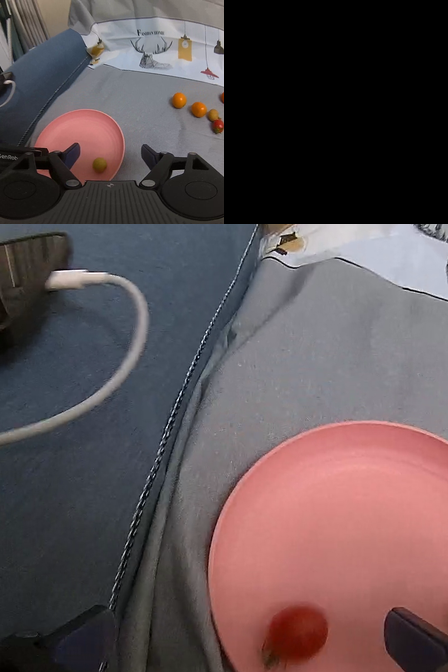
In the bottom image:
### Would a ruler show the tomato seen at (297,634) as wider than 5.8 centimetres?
No.

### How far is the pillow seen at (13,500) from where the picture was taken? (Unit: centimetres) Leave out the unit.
13.2

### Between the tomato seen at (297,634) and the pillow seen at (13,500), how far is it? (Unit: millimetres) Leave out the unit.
142

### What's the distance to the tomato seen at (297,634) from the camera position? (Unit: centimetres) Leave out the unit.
19.7

